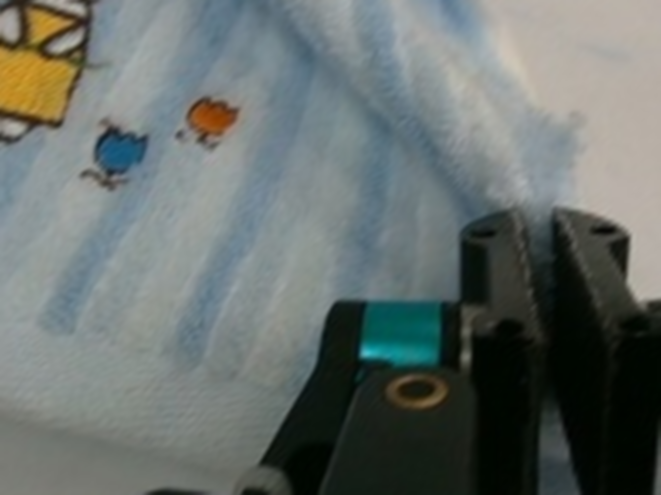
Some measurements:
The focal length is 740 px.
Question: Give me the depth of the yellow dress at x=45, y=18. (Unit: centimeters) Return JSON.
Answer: {"estimate_cm": 17.5}

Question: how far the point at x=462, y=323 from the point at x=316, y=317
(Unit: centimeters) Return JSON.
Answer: {"estimate_cm": 4.9}

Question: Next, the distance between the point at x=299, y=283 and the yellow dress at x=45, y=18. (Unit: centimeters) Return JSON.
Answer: {"estimate_cm": 8.8}

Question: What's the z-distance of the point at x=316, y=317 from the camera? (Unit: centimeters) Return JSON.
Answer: {"estimate_cm": 13.3}

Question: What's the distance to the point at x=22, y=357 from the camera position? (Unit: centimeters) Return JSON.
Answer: {"estimate_cm": 12.7}

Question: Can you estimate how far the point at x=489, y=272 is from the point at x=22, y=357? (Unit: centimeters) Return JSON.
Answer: {"estimate_cm": 7.8}

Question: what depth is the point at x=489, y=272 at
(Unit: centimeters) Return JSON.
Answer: {"estimate_cm": 9.4}

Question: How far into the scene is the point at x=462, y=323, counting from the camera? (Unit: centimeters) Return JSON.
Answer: {"estimate_cm": 8.7}

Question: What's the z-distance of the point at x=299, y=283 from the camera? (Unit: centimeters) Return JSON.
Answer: {"estimate_cm": 13.8}

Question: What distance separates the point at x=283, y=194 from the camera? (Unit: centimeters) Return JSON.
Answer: {"estimate_cm": 15.2}

